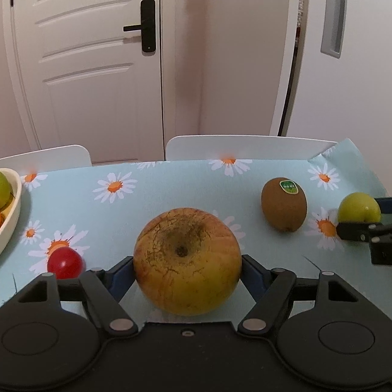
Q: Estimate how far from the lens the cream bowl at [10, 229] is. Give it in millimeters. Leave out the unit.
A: 179
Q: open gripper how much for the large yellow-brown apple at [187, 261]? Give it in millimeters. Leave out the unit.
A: 63
